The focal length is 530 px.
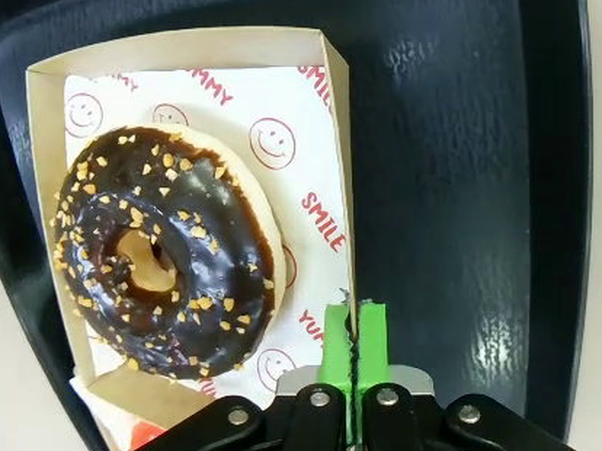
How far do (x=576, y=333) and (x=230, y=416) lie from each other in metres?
0.15

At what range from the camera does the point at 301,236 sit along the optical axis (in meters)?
0.17

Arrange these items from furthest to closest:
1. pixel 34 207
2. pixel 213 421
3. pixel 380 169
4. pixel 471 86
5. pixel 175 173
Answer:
pixel 34 207 → pixel 380 169 → pixel 471 86 → pixel 175 173 → pixel 213 421

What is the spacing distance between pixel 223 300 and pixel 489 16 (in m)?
0.13

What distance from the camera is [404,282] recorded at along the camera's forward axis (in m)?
0.22

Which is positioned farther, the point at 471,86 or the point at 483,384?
the point at 483,384

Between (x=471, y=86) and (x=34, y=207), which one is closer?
(x=471, y=86)

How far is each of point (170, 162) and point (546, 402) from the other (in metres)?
0.20

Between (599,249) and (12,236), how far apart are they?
0.952 feet

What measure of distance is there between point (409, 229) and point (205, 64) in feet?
0.35

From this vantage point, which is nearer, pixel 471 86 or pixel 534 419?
pixel 471 86

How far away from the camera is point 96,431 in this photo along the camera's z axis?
304mm

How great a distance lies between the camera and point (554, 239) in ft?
0.61

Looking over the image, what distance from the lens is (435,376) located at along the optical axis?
0.24m

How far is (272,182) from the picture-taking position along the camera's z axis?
165 mm

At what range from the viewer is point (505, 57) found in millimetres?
174

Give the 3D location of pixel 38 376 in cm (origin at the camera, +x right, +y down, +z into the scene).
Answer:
(-19.0, 10.9, 33.9)

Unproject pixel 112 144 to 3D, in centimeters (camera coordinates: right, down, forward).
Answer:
(-6.0, -2.5, 15.9)

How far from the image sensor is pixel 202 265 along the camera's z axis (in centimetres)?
15.4

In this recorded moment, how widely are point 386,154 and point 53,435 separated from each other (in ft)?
1.15

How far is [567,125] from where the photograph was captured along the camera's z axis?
162 mm

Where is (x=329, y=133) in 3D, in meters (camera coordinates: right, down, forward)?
(0.008, -0.027, 0.155)

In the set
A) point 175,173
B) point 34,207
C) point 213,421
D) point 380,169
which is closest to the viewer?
point 213,421
